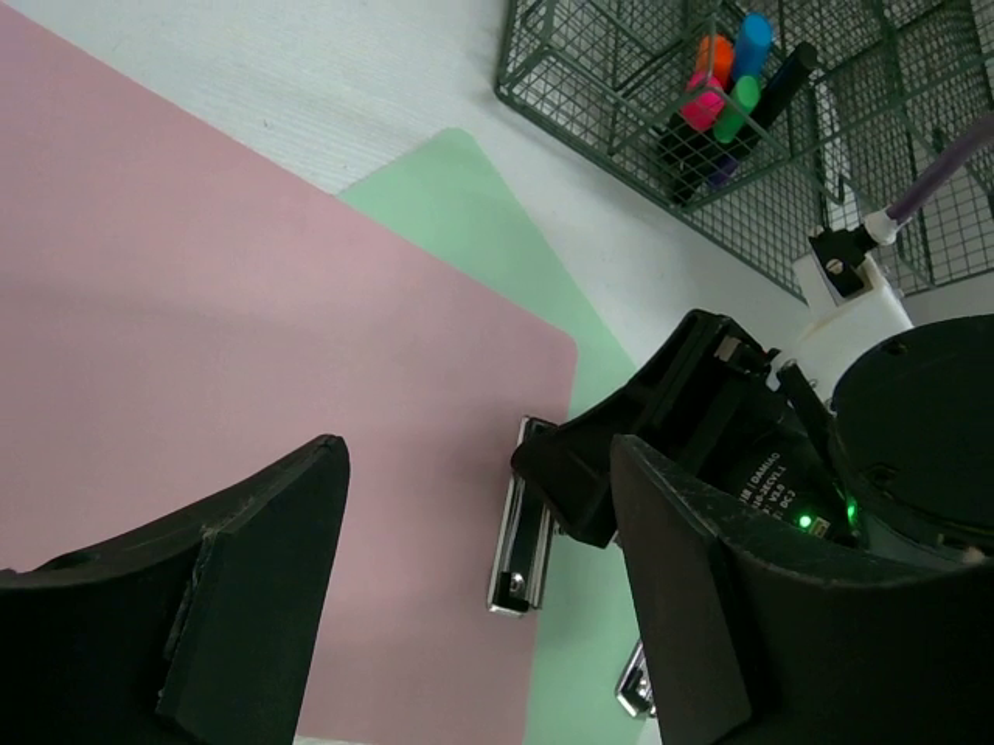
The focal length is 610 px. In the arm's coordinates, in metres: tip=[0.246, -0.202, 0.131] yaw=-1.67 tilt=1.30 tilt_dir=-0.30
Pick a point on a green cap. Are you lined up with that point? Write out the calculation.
Green cap: at (730, 123)
Spot straight below the gripper: (307, 505)
Offset right in the picture ≈ 0.205 m
Offset up in the picture ≈ 0.236 m
Picture right, in the arm's axes = (cos(yaw), sin(yaw)) = (cos(-1.67), sin(-1.67)) = (-0.099, -0.995)
Picture up, in the arm's axes = (-sin(yaw), cos(yaw)) = (0.995, -0.099)
Move = offset right · picture right + offset up · picture up = 0.205 · (-0.099, -0.995) + 0.236 · (0.995, -0.099) = (0.215, -0.227) m
Goal = tip + move = (0.246, -0.202) + (0.215, -0.227) = (0.461, -0.429) m
Distance to move = √(0.215² + (-0.227)²) = 0.313 m
Lined up (within 0.02 m)? 0.313 ≥ 0.02, so no
